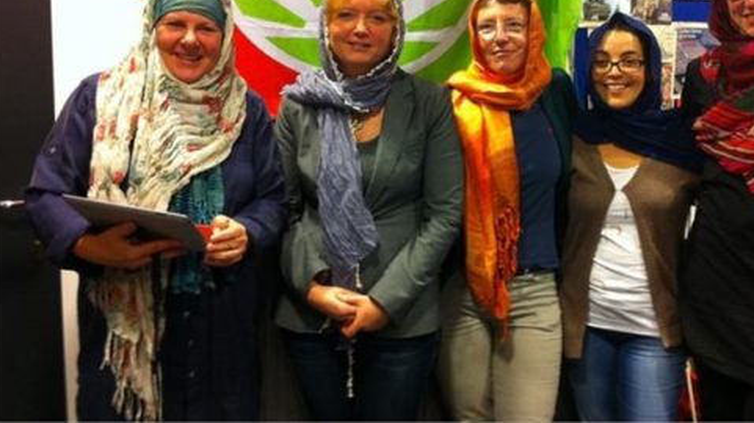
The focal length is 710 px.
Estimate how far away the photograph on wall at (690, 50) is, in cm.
218.0
